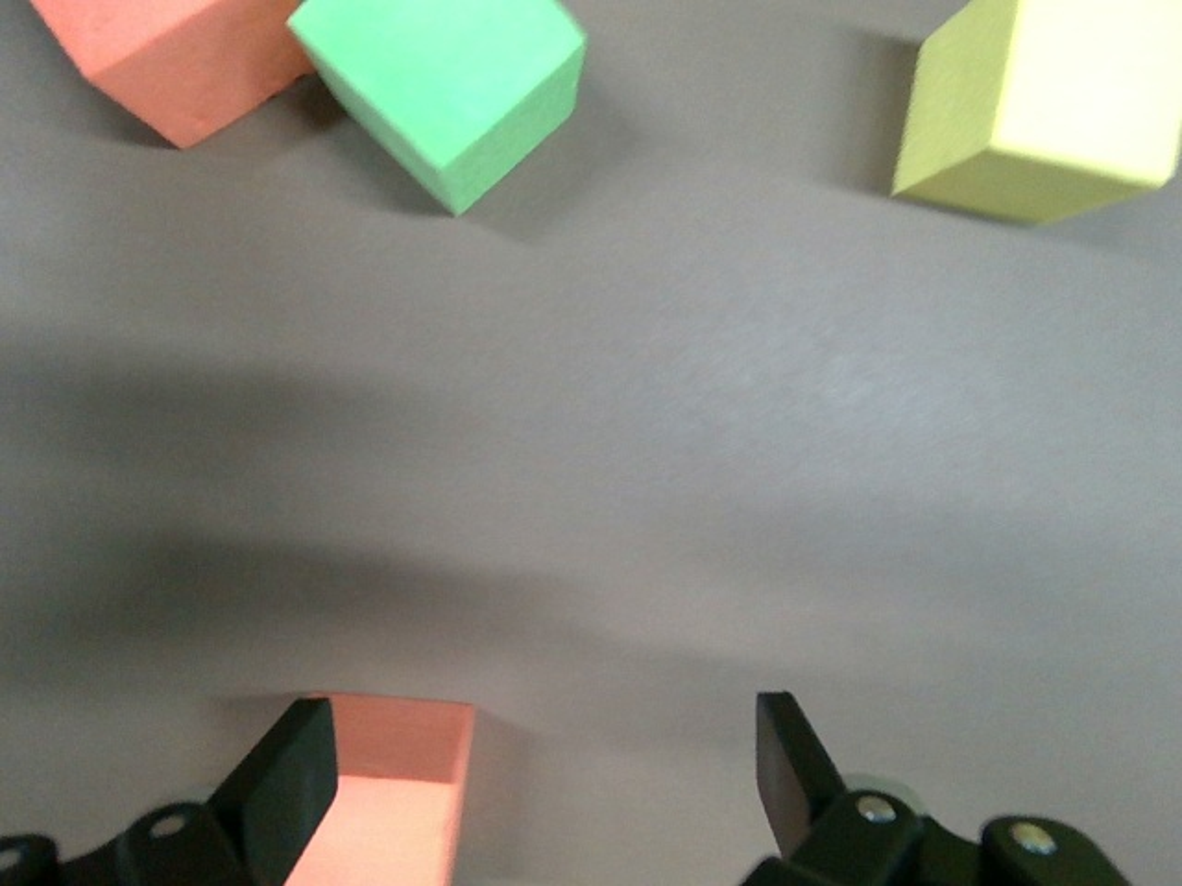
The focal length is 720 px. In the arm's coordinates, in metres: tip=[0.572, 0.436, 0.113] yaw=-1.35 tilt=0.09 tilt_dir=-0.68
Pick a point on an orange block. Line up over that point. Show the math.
Orange block: pixel (191, 65)
Where the gripper would land: (544, 580)
Offset right in the image: about -0.106 m
Offset up in the image: about 0.173 m
Image right, in the arm's axes = (cos(yaw), sin(yaw)) = (cos(-1.35), sin(-1.35)) = (0.219, -0.976)
Image up, in the arm's axes = (-sin(yaw), cos(yaw)) = (0.976, 0.219)
Move = offset right * image right + offset up * image up = -0.106 * (0.219, -0.976) + 0.173 * (0.976, 0.219) = (0.146, 0.141) m
Target = tip + move = (0.572, 0.436) + (0.146, 0.141) = (0.718, 0.577) m
Distance to move = sqrt(0.146^2 + 0.141^2) = 0.203 m
Lined up to begin with (within 0.02 m)? 0.203 >= 0.02, so no
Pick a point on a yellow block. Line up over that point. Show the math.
Yellow block: pixel (1044, 119)
Where the gripper would land: (544, 580)
Offset right in the image: about 0.159 m
Offset up in the image: about 0.157 m
Image right, in the arm's axes = (cos(yaw), sin(yaw)) = (cos(-1.35), sin(-1.35)) = (0.219, -0.976)
Image up, in the arm's axes = (-sin(yaw), cos(yaw)) = (0.976, 0.219)
Move = offset right * image right + offset up * image up = 0.159 * (0.219, -0.976) + 0.157 * (0.976, 0.219) = (0.188, -0.121) m
Target = tip + move = (0.572, 0.436) + (0.188, -0.121) = (0.760, 0.315) m
Distance to move = sqrt(0.188^2 + (-0.121)^2) = 0.224 m
Lined up to begin with (within 0.02 m)? 0.224 >= 0.02, so no
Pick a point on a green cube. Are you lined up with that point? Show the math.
Green cube: pixel (462, 83)
Where the gripper would land: (544, 580)
Offset right in the image: about -0.021 m
Offset up in the image: about 0.161 m
Image right, in the arm's axes = (cos(yaw), sin(yaw)) = (cos(-1.35), sin(-1.35)) = (0.219, -0.976)
Image up, in the arm's axes = (-sin(yaw), cos(yaw)) = (0.976, 0.219)
Move = offset right * image right + offset up * image up = -0.021 * (0.219, -0.976) + 0.161 * (0.976, 0.219) = (0.153, 0.056) m
Target = tip + move = (0.572, 0.436) + (0.153, 0.056) = (0.725, 0.492) m
Distance to move = sqrt(0.153^2 + 0.056^2) = 0.163 m
Lined up (within 0.02 m)? 0.163 >= 0.02, so no
